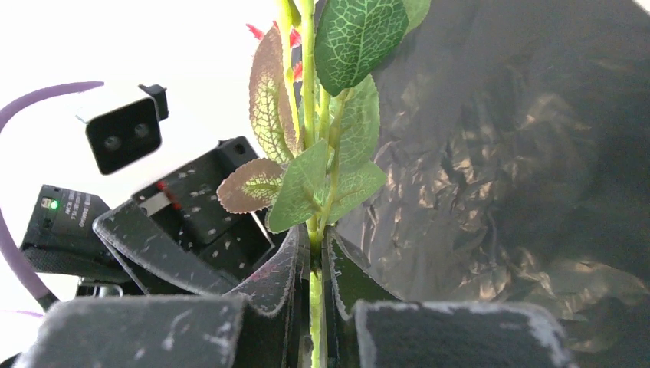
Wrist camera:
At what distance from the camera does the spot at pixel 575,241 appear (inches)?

approximately 8 inches

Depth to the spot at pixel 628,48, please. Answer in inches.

approximately 7 inches

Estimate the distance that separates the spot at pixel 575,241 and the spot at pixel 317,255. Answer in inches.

approximately 7 inches

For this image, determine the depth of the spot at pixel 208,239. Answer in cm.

approximately 21 centimetres

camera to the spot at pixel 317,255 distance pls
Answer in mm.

approximately 129 millimetres

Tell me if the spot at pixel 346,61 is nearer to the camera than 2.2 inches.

no

